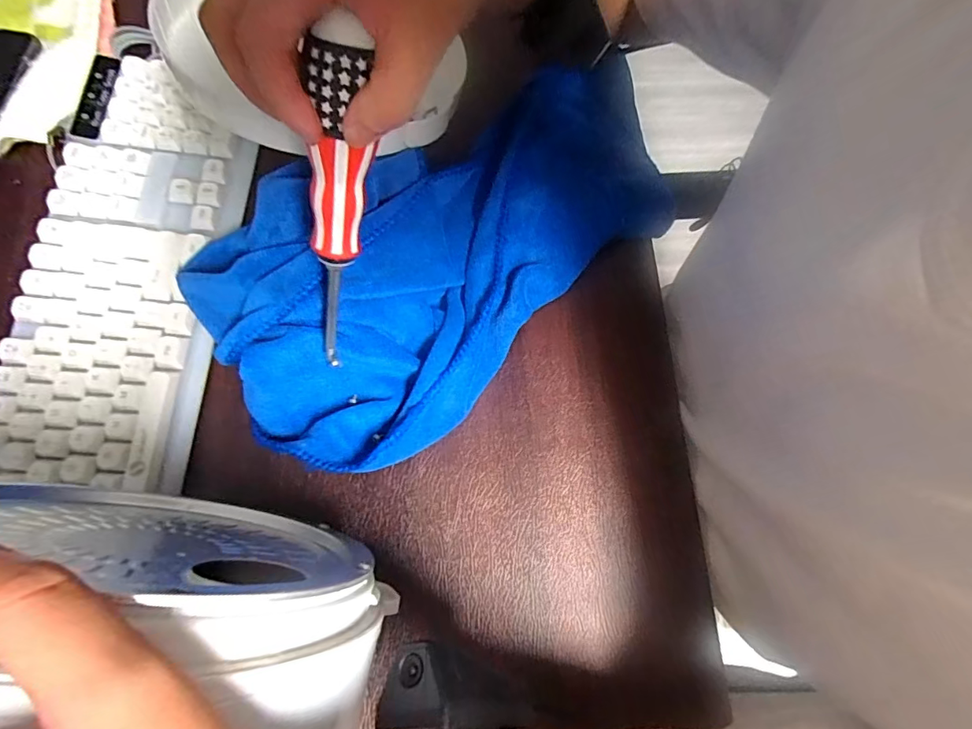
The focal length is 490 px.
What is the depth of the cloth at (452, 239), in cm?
33.6
